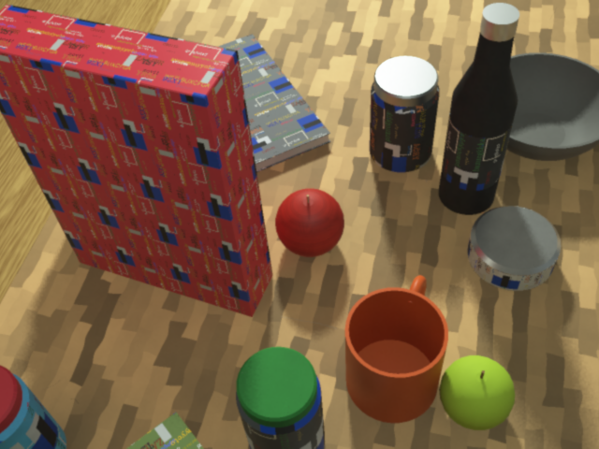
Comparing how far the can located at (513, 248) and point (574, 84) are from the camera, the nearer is the can located at (513, 248).
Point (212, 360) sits 67 centimeters from the camera.
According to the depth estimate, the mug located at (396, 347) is 66 centimeters from the camera.
